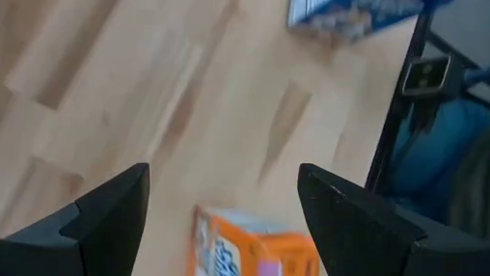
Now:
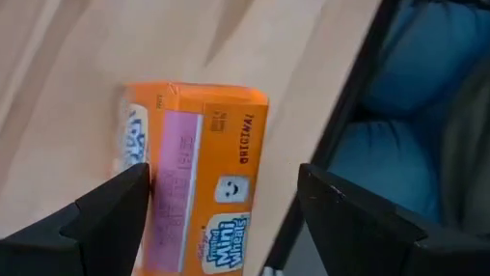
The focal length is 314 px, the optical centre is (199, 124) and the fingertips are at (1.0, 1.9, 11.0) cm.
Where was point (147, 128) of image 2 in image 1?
[240, 264]
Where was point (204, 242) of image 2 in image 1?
out of view
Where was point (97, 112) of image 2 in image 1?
[181, 227]
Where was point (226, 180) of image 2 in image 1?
out of view
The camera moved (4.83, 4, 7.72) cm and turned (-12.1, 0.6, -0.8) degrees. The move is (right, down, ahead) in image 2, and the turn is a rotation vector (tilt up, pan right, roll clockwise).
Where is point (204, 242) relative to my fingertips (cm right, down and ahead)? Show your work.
In image 1: out of view, so can't triangulate
Depth by eye ≈ 10.3 cm
Right of the camera = (x − centre x) × depth / focal length = (204 − 199) × 10.3 / 314 = 0.2 cm
Down from the camera = (y − centre y) × depth / focal length = (242 − 124) × 10.3 / 314 = 3.9 cm
From the fingertips = (right, down, depth) − fingertips = (0.2, 3.9, 10.3) − (1.0, 1.9, 11.0) = (-0.8, 2.0, -0.7) cm
Would closing now pinch that exact spot? maybe
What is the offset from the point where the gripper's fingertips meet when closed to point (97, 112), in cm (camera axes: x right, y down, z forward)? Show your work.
In image 1: (181, 227)
Lens distortion: small
With the camera's turn undone = (181, 227) rotated by (12.1, -0.6, 0.8) degrees = (178, 157)
Shift in x = 178 − 97 = 81 px
Pixels from centre = 178 − 199 = -21 px
Depth = (focal length × move right − pixels from centre × move ahead) / shift = (314 × 4.83 − (-21) × 7.72) / 81 = (1516.62 − (-162.12)) / 81 = 1678.74 / 81 = 20.7 cm
Right of the camera = (x − centre x) × depth / focal length = (97 − 199) × 20.7 / 314 = -6.7 cm
Down from the camera = (y − centre y) × depth / focal length = (112 − 124) × 20.7 / 314 = -0.8 cm
From the fingertips = (right, down, depth) − fingertips = (-6.7, -0.8, 20.7) − (1.0, 1.9, 11.0) = (-7.7, -2.7, 9.7) cm
Would closing now pinch that exact spot? no
